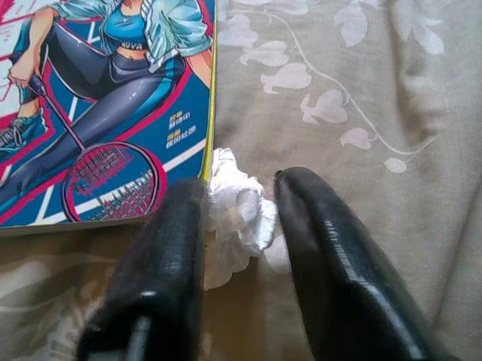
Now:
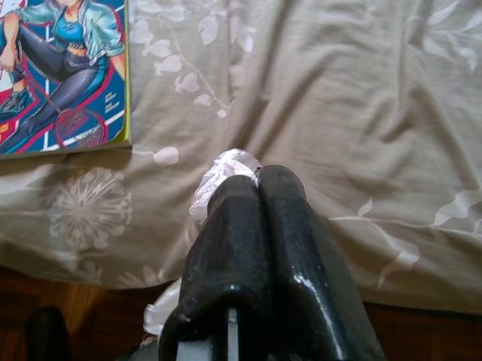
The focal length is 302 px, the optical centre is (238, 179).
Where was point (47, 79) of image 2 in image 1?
[74, 97]
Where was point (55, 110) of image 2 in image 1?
[77, 146]
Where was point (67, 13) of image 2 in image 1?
[126, 5]
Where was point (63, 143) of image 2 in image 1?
[75, 210]
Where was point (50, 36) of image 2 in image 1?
[95, 35]
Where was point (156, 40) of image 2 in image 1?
[262, 42]
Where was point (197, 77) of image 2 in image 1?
[342, 97]
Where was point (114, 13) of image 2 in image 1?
[199, 0]
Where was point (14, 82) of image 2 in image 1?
[23, 103]
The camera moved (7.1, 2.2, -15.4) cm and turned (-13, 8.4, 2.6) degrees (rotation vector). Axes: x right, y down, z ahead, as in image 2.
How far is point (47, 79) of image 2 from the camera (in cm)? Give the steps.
Same point in image 1: (74, 97)
Lens distortion: small
With the camera's turn undone = (74, 97) rotated by (13, -8.4, -2.6) degrees = (-16, 14)
Disparity in y = 14 - 79 = -65 px
Pixels from centre = 14 - 179 = -165 px
Depth = (focal length * move down - pixels from centre * move ahead) / disparity = (302 * 2.2 - (-165) * (-15.4)) / (-65) = (664.4 - 2541) / (-65) = -1876.6 / (-65) = 28.9 cm
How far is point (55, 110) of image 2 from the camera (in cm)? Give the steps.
Same point in image 1: (77, 146)
Lens distortion: small
With the camera's turn undone = (77, 146) rotated by (13, -8.4, -2.6) degrees = (0, 76)
Disparity in x = 0 - 55 = -55 px
Pixels from centre = 0 - 238 = -238 px
Depth = (focal length * move right - pixels from centre * move ahead) / disparity = (302 * 7.1 - (-238) * (-15.4)) / (-55) = (2144.2 - 3665.2) / (-55) = -1521 / (-55) = 27.7 cm
